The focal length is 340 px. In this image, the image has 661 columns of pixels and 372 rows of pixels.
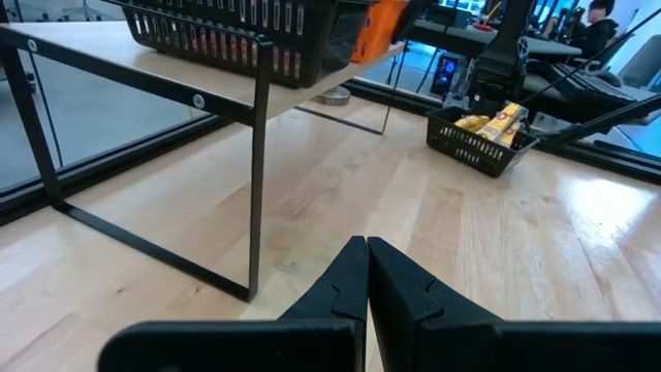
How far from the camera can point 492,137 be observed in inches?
19.76

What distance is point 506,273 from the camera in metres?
0.33

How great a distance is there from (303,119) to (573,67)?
96.7cm

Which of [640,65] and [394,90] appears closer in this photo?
[394,90]

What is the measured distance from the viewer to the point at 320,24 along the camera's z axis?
0.18 meters

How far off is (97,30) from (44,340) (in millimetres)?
214

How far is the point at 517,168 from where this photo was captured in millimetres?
561

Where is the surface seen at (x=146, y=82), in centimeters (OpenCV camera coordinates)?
(-10.8, -6.2, 19.1)

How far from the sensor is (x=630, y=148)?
2.297 feet

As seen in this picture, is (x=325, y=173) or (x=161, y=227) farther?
(x=325, y=173)

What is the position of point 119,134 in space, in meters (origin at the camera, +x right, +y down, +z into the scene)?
(-1.103, -0.281, 1.709)

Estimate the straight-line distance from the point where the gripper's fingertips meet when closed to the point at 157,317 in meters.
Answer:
0.19

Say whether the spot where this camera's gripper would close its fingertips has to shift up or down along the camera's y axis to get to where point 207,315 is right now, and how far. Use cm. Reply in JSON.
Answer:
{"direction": "down", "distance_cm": 7.0}

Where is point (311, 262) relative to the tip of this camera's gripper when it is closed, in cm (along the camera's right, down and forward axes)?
(-2.9, 4.5, 18.4)

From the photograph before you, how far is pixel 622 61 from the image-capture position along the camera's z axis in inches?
104.24

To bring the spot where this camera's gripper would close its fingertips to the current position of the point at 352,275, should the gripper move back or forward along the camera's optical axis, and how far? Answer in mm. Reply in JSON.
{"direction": "back", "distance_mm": 33}

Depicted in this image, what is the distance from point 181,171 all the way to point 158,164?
2.8 cm

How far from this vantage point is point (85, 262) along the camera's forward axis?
25.2 cm

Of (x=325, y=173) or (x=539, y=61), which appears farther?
(x=539, y=61)

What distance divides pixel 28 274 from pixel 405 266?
0.927ft

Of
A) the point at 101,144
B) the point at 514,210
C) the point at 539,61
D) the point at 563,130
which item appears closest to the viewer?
the point at 514,210

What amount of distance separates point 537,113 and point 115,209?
96.3 cm

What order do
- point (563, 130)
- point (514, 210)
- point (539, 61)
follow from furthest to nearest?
1. point (539, 61)
2. point (563, 130)
3. point (514, 210)

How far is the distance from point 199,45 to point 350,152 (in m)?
0.31

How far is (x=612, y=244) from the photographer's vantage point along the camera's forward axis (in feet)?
1.34

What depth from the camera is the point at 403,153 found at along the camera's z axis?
1.729ft

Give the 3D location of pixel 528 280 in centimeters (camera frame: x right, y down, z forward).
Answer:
(19.1, 8.9, 32.5)
